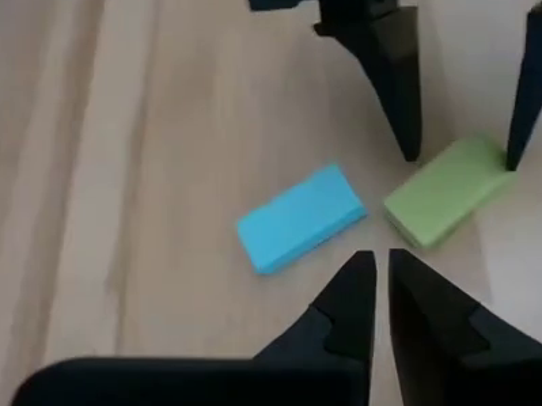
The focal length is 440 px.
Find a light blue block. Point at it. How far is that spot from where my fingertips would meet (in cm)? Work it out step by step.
Where the fingertips would meet: pixel (380, 265), depth ~ 10.9 cm
Light blue block: pixel (318, 208), depth ~ 21.6 cm
Ahead = object depth - fingertip depth = 21.6 - 10.9 = 10.7 cm
Right of the fingertips ~ -2.0 cm
Down from the fingertips ~ -1.0 cm
Distance = sqrt(ahead**2 + right**2 + down**2) = sqrt(10.7**2 + (-2.0)**2 + (-1.0)**2) = 10.9 cm
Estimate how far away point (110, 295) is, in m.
0.240
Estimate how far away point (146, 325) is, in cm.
22.9
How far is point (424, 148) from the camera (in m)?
0.230
